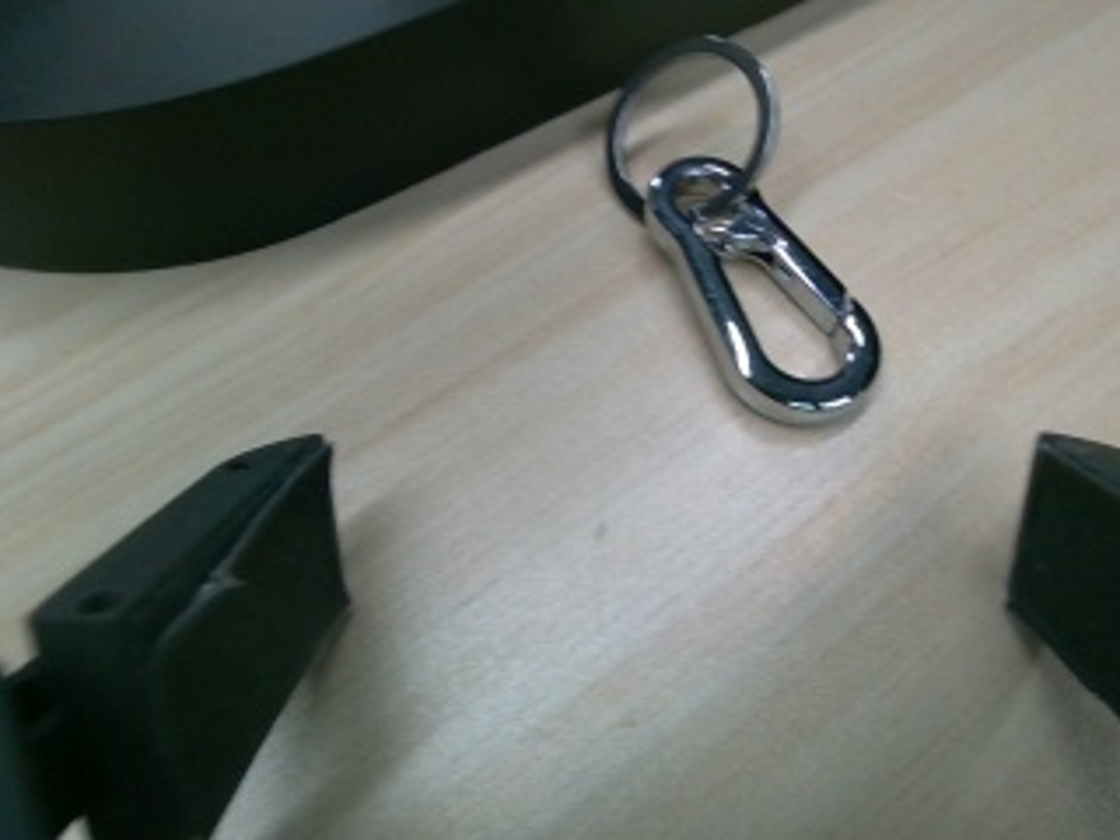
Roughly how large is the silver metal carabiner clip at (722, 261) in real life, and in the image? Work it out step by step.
Actual size ≈ 4.9 cm
Edges: (652, 180), (848, 408)
Size in pixels = √((848 - 652)² + (408 - 180)²) = 301 px
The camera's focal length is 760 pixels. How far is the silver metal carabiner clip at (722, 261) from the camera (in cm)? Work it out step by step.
Distance = focal length · actual size / size in pixels = 760 · 4.9 / 301 = 12.4 cm
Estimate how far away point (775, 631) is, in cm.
9.8
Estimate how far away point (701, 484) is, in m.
0.107
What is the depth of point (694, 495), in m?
0.106
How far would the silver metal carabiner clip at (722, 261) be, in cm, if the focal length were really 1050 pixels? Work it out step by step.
Distance = focal length · actual size / size in pixels = 1050 · 4.9 / 301 = 17.1 cm
